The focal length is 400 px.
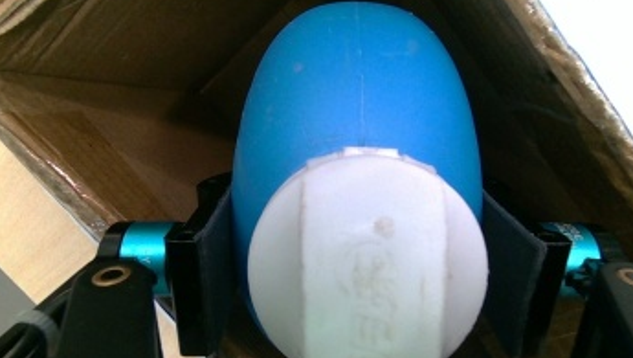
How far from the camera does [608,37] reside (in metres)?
0.226

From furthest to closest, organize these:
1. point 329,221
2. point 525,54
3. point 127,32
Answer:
point 127,32 > point 525,54 > point 329,221

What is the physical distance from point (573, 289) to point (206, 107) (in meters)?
0.201

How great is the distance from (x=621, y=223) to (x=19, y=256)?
0.351 meters

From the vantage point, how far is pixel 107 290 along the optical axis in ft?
0.211

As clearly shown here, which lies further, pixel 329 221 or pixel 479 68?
pixel 479 68

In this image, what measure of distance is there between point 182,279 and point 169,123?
0.104 metres

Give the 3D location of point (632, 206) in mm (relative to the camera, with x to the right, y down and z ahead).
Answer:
(69, 6, 87)

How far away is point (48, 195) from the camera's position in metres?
0.279

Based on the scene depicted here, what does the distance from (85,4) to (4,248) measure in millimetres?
277

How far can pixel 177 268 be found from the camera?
0.240 feet

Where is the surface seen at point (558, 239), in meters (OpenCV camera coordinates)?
(0.046, 0.011, 0.075)

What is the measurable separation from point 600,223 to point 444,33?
6.5 centimetres

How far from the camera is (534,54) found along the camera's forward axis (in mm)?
79

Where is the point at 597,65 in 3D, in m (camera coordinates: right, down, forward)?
(0.160, -0.065, 0.228)

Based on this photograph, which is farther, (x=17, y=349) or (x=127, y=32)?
(x=127, y=32)

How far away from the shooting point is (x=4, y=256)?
288 mm

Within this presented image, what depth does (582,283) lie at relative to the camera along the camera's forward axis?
0.076 meters

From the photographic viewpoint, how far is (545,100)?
88 millimetres

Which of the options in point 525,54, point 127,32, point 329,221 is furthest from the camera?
point 127,32

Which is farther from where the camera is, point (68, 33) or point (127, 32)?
point (127, 32)

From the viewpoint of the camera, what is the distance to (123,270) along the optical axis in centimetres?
6.9

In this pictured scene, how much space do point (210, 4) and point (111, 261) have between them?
116mm
